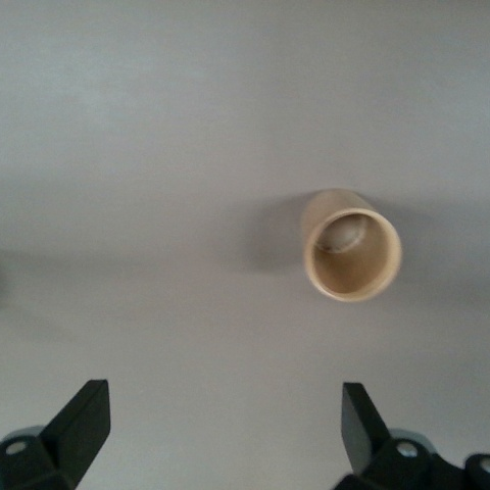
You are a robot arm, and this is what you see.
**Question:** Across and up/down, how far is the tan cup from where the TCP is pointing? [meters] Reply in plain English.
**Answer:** Shift 0.121 meters right and 0.029 meters up.

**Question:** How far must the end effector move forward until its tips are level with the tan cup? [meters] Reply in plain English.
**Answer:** 0.285 meters ahead.

